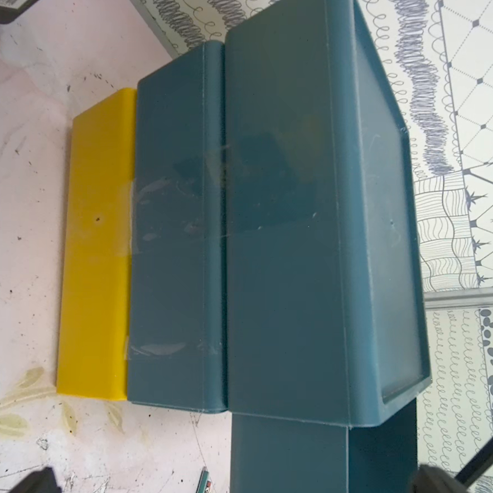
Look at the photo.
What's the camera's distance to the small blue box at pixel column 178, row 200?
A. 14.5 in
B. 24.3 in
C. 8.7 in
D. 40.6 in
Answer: C
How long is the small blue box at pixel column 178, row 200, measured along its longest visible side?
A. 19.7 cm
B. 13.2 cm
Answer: A
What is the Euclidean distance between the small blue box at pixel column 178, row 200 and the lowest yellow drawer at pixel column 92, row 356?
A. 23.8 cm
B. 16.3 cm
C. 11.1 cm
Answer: C
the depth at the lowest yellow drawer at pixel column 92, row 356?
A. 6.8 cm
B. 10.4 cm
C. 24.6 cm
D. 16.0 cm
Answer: C
